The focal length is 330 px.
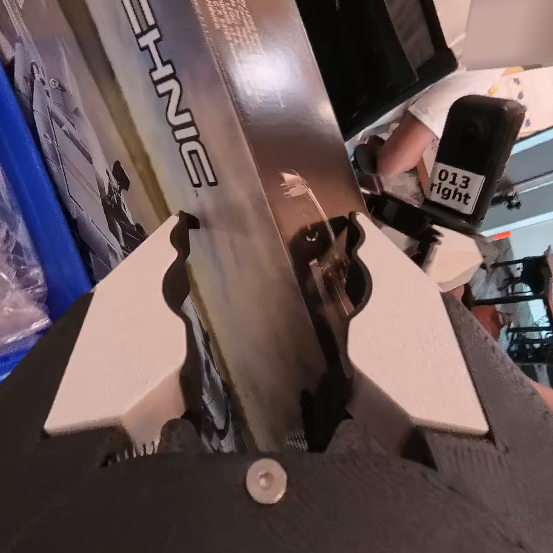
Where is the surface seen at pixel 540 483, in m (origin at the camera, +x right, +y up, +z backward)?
(0.041, -0.032, -0.056)

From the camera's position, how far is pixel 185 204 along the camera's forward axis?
0.146 meters

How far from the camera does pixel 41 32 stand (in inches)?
6.81

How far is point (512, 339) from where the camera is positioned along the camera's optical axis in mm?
4892

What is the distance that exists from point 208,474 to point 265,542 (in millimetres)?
12

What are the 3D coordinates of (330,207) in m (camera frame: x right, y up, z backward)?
(0.024, 0.031, -0.147)

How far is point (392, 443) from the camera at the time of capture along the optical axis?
2.71 inches

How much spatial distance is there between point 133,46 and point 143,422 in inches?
5.81

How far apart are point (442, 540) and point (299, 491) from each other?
19 millimetres

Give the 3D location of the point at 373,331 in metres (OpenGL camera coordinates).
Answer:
(0.023, -0.012, -0.080)

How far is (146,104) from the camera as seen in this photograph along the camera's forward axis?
14.1cm

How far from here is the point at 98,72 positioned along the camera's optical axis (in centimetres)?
15.4

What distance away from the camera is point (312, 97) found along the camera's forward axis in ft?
0.491

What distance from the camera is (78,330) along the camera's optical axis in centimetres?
7.9

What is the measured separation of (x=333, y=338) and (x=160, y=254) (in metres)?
0.073

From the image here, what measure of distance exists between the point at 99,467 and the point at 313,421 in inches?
3.76

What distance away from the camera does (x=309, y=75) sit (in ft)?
0.495
